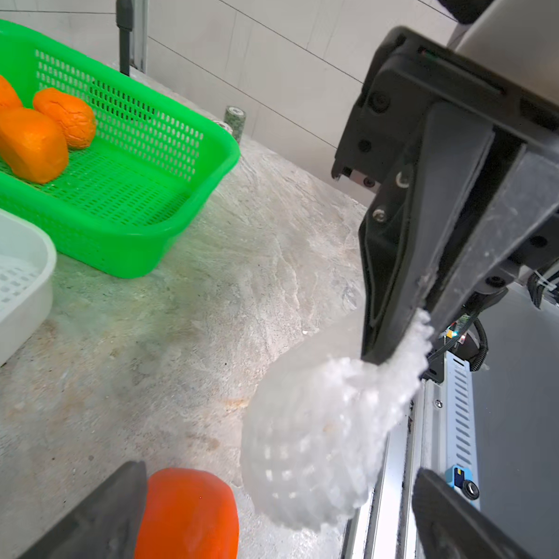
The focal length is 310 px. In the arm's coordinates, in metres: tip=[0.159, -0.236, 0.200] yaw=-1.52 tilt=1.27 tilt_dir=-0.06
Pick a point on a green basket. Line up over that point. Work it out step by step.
Green basket: pixel (135, 185)
Spot straight below the gripper: (216, 539)
Error right in the image ~ -0.161 m
Error up in the image ~ 0.379 m
Image right, in the arm's axes = (cos(yaw), sin(yaw)) = (cos(-1.52), sin(-1.52)) = (0.051, -0.999)
Image up, in the arm's axes = (-sin(yaw), cos(yaw)) = (0.999, 0.051)
Move = error right * image right + error up * image up = -0.161 * (0.051, -0.999) + 0.379 * (0.999, 0.051) = (0.370, 0.180) m
New position = tip + move = (0.159, -0.236) + (0.370, 0.180) = (0.529, -0.056) m
Distance to move = sqrt(0.370**2 + 0.180**2) = 0.411 m
Already lined up (within 0.02 m)? 0.411 >= 0.02, so no
